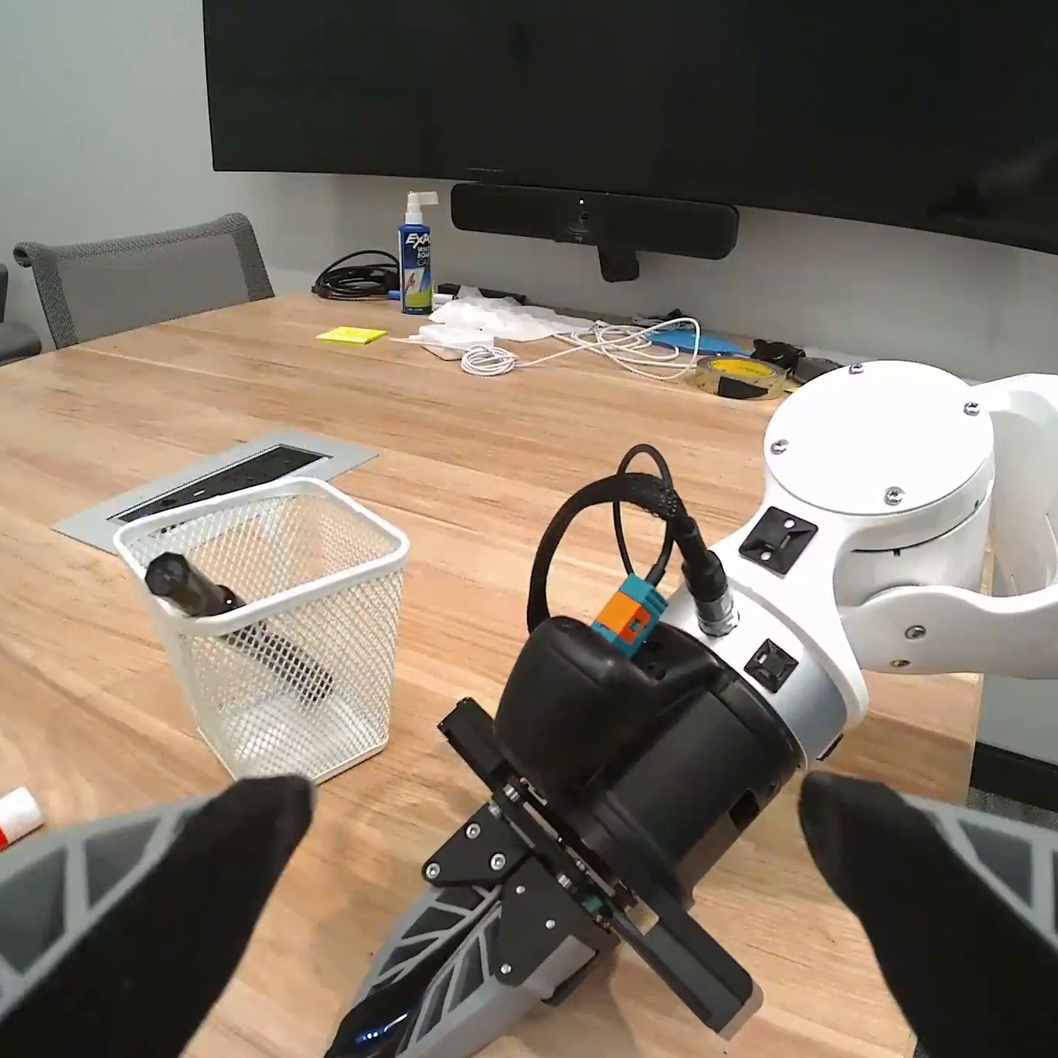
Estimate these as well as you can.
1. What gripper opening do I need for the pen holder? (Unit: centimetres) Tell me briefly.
Roughly 9.1 centimeters.
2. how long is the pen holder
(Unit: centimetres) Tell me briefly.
Looks like 13.3 centimeters.
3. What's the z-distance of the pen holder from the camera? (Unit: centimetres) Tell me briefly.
It's roughly 28.4 centimeters from the lens.
